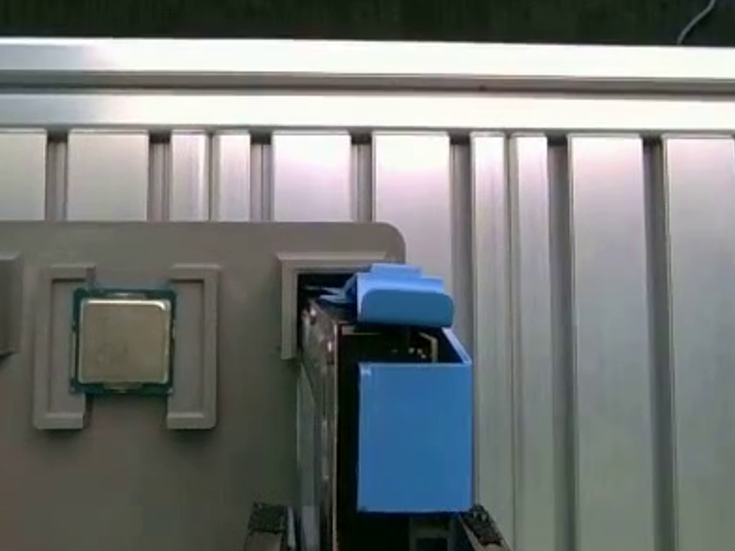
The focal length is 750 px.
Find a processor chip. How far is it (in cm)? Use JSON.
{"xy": [121, 326], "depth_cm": 26.5}
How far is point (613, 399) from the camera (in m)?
0.293
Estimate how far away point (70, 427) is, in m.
0.264
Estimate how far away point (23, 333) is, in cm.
27.4
